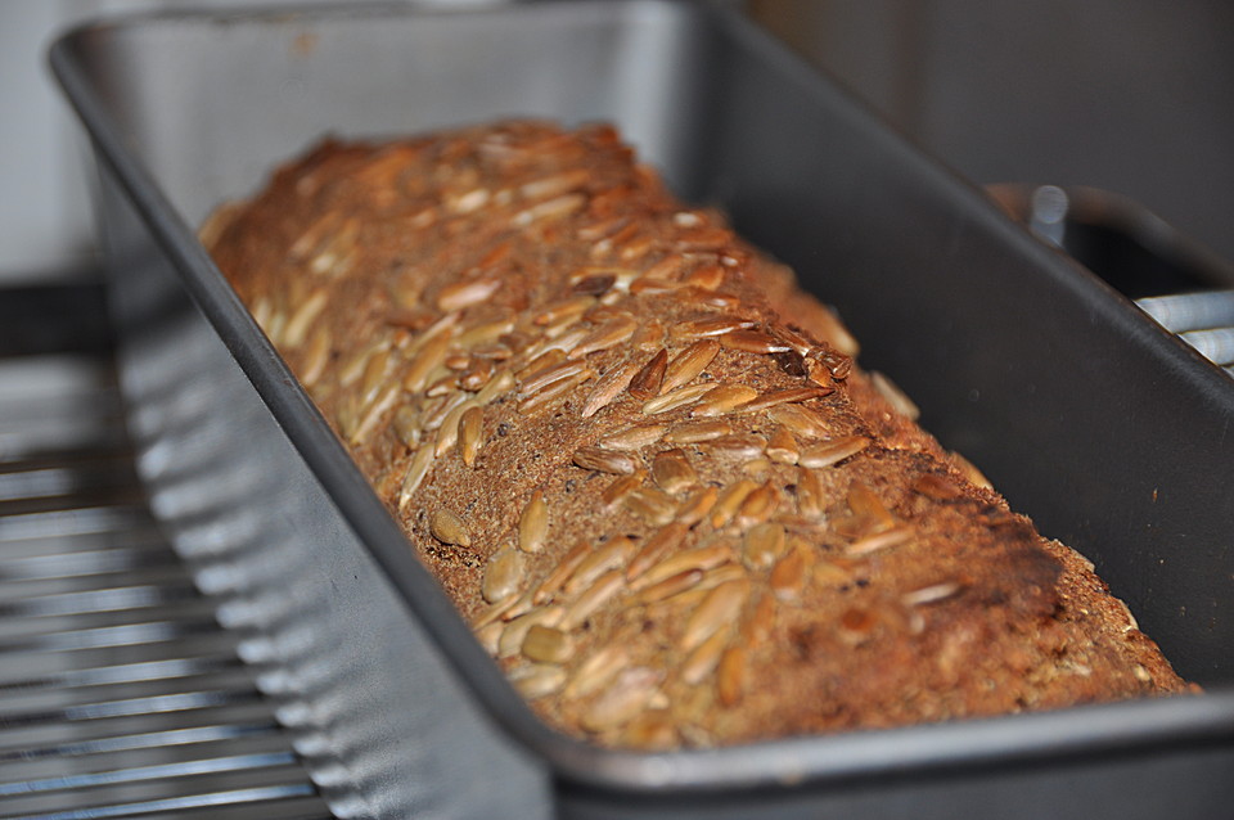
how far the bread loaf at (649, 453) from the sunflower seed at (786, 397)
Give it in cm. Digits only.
2
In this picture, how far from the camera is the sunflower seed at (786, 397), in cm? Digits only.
32
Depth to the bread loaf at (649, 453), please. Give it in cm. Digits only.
32
